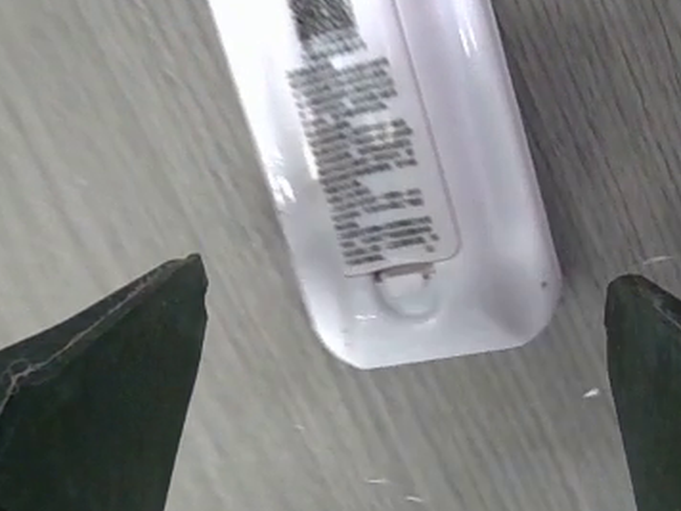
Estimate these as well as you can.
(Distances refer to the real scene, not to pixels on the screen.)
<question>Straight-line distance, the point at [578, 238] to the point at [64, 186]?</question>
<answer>115 mm.</answer>
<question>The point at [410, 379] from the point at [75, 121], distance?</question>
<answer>93 mm.</answer>
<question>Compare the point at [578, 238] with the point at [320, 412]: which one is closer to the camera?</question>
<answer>The point at [578, 238].</answer>
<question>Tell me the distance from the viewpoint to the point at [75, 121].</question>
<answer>187 mm.</answer>
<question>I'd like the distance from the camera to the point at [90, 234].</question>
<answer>196 mm.</answer>
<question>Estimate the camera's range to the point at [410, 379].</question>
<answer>181 mm.</answer>
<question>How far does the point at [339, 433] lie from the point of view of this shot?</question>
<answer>193 mm.</answer>
